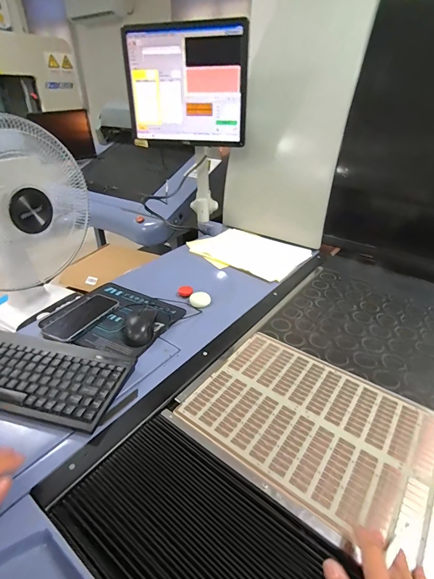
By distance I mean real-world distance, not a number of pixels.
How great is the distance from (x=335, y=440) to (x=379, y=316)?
0.369m

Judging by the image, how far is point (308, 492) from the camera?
1.323 feet

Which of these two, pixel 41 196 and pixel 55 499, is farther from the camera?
pixel 41 196

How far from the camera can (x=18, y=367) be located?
54.9 cm

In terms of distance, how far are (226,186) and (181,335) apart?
0.670 metres

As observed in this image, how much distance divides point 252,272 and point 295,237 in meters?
0.256

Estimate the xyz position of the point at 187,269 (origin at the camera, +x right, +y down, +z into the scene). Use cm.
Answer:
(-8.5, -5.6, 90.7)

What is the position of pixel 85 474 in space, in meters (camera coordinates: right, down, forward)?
(-0.173, 0.243, 0.421)

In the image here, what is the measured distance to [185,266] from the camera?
3.012ft

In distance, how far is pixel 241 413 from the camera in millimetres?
503

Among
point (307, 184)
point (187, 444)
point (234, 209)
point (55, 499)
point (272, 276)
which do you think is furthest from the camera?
point (234, 209)

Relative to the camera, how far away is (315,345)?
0.642m

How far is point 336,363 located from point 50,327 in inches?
22.93

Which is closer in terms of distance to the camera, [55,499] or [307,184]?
[55,499]

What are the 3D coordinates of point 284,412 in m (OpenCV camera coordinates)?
(0.107, 0.194, 0.506)

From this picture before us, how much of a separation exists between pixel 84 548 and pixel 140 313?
0.389 metres

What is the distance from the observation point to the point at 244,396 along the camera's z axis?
0.532 m

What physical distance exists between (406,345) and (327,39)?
82.8cm

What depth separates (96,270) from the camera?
138.6 centimetres

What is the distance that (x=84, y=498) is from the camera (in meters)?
0.404

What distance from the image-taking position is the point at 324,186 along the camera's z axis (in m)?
0.982

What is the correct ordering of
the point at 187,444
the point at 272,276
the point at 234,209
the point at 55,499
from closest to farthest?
the point at 55,499 < the point at 187,444 < the point at 272,276 < the point at 234,209

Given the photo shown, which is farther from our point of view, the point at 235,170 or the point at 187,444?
the point at 235,170
